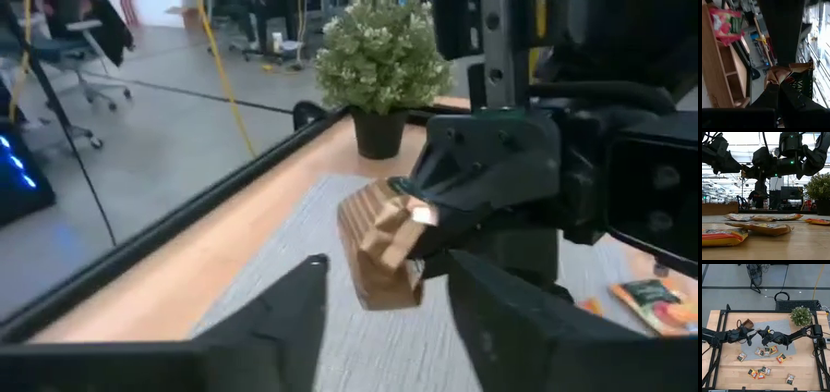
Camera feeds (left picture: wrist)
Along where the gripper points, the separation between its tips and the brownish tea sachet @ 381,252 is 0.9cm.
